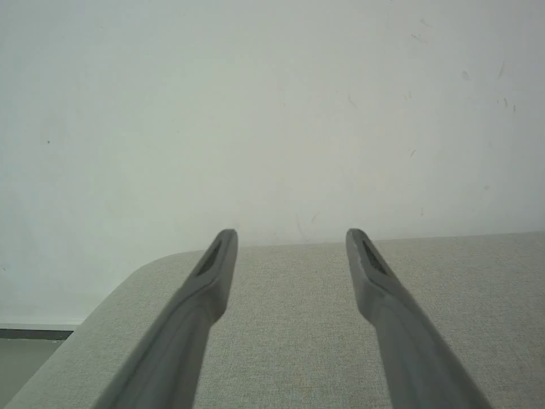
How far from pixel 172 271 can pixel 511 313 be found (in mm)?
474

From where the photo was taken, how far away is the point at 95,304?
0.845 m

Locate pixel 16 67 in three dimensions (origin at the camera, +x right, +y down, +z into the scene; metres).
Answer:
(-0.497, -0.266, 0.556)

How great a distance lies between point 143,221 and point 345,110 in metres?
0.515

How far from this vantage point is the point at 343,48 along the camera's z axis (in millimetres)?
458

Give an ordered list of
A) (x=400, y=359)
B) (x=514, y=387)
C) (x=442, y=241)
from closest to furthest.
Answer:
(x=400, y=359) → (x=514, y=387) → (x=442, y=241)

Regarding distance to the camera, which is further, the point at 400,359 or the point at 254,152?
the point at 254,152

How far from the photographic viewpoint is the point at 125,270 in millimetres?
764

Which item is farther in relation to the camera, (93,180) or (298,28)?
(93,180)

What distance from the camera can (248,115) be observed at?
0.532 metres

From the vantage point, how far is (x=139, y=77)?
53.2cm

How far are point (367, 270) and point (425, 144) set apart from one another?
0.517m

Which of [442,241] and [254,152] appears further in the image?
[254,152]

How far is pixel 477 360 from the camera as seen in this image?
0.224m

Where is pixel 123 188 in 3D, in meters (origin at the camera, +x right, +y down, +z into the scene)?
(-0.327, -0.036, 0.645)

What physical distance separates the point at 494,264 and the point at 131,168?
67.2 centimetres

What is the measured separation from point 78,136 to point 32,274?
463mm

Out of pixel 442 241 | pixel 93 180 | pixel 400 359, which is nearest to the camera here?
pixel 400 359

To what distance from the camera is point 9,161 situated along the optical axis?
647mm

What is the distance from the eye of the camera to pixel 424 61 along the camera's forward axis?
44.5cm

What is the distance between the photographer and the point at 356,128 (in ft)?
1.678

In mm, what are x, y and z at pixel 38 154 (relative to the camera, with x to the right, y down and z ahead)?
(-503, -109, 630)

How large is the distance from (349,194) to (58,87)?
614mm
